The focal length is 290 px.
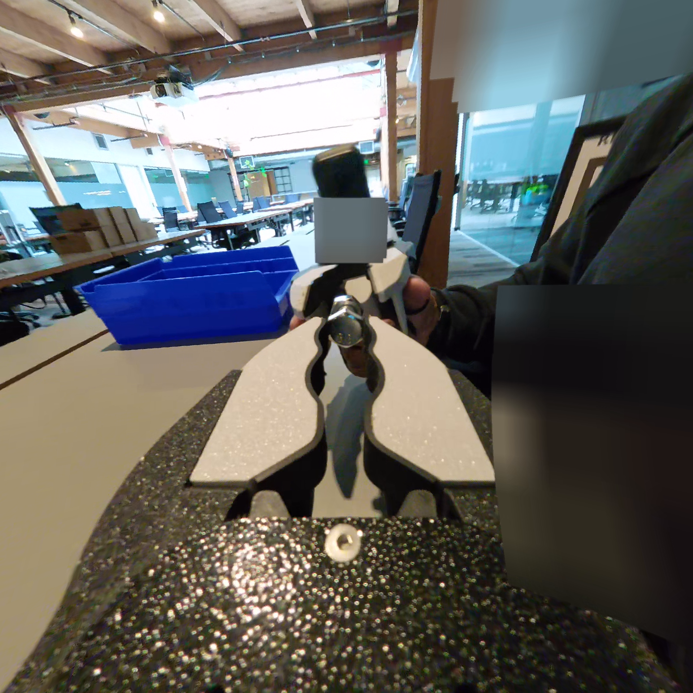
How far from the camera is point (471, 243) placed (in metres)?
4.568

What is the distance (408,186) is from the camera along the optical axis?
165.96 inches

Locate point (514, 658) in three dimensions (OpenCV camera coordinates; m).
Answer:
(0.022, 0.042, 0.039)

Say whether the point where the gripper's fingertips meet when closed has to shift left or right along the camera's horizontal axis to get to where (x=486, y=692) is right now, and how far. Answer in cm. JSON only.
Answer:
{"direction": "right", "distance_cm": 1.8}

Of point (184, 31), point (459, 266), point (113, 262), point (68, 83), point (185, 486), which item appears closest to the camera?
point (185, 486)

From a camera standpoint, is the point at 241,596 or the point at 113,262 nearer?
the point at 241,596

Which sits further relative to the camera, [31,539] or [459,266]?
[459,266]

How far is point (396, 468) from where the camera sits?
68mm

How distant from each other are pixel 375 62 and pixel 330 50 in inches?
36.81

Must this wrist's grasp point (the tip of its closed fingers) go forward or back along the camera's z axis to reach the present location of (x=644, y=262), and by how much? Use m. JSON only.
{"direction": "forward", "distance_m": 0.050}

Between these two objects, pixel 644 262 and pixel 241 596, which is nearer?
pixel 241 596

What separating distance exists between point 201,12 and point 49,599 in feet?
18.542

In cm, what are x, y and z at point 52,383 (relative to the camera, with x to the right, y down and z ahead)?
(-39.0, 5.0, 38.5)

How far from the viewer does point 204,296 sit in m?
0.427

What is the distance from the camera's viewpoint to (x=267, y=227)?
4954 mm

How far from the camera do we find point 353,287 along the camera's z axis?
0.230 metres

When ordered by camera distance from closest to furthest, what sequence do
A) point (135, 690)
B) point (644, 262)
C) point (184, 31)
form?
point (135, 690) < point (644, 262) < point (184, 31)

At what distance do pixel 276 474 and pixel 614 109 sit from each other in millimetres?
4354

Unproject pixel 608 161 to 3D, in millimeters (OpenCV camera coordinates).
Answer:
(244, -172, 271)

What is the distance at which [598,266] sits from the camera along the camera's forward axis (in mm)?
231

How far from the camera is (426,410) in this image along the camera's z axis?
82mm

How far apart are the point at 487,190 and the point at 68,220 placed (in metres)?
5.178

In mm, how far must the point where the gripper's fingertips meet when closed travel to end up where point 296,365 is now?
52

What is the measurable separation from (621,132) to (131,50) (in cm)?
688.9

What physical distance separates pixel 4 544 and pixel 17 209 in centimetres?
756.9

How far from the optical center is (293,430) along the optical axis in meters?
0.075

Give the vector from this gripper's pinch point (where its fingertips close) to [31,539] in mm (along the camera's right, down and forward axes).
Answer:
(-215, 142, 55)
